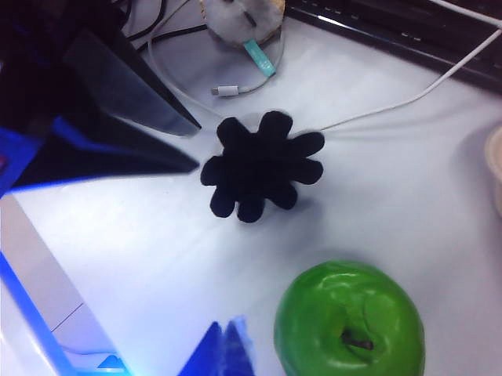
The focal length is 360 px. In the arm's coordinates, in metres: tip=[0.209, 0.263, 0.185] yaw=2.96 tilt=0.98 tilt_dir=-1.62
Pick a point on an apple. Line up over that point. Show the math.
Apple: pixel (347, 321)
Where the gripper would land: (276, 336)
Gap right in the picture: about 0.037 m
Gap up in the picture: about 0.008 m
Picture right, in the arm's axes = (cos(yaw), sin(yaw)) = (cos(2.96), sin(2.96)) = (-0.984, 0.181)
Picture up, in the arm's axes = (-sin(yaw), cos(yaw)) = (-0.181, -0.984)
Move = gap right * picture right + gap up * picture up = 0.037 * (-0.984, 0.181) + 0.008 * (-0.181, -0.984) = (-0.038, -0.001) m
Goal = tip + move = (0.209, 0.263) + (-0.038, -0.001) = (0.171, 0.262) m
Distance to move = sqrt((-0.038)^2 + (-0.001)^2) = 0.038 m
Lined up already (within 0.02 m)? 0.038 >= 0.02, so no
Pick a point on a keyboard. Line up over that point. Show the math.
Keyboard: pixel (417, 30)
Where the gripper would land: (276, 336)
Gap right in the picture: about 0.107 m
Gap up in the picture: about 0.222 m
Picture right, in the arm's axes = (cos(yaw), sin(yaw)) = (cos(2.96), sin(2.96)) = (-0.984, 0.181)
Picture up, in the arm's axes = (-sin(yaw), cos(yaw)) = (-0.181, -0.984)
Move = gap right * picture right + gap up * picture up = 0.107 * (-0.984, 0.181) + 0.222 * (-0.181, -0.984) = (-0.145, -0.199) m
Goal = tip + move = (0.209, 0.263) + (-0.145, -0.199) = (0.064, 0.064) m
Distance to move = sqrt((-0.145)^2 + (-0.199)^2) = 0.246 m
Lined up already (within 0.02 m)? 0.246 >= 0.02, so no
